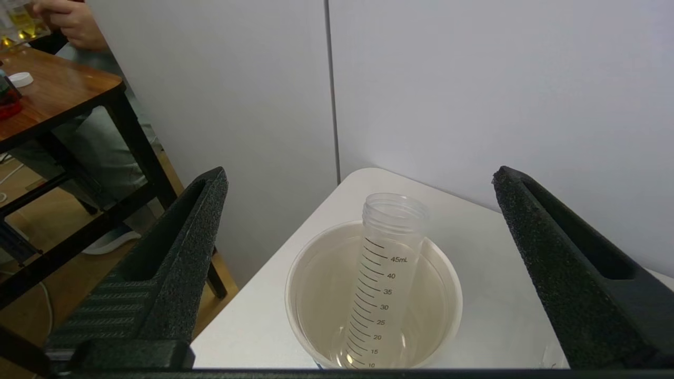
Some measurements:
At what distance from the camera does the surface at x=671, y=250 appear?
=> roughly 9.6 inches
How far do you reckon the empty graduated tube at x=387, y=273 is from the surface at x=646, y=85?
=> roughly 7.4 inches
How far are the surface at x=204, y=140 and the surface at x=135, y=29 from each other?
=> roughly 7.6 inches
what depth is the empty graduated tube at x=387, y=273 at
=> roughly 6.6 inches
